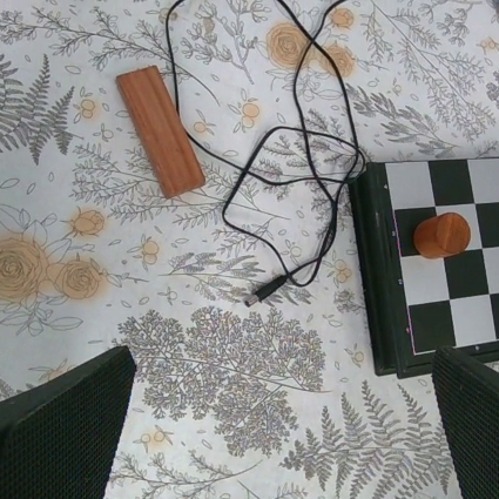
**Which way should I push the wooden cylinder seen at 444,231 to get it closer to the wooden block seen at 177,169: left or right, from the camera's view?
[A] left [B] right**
[A] left

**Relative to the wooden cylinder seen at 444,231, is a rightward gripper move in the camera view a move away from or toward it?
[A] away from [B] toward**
[B] toward

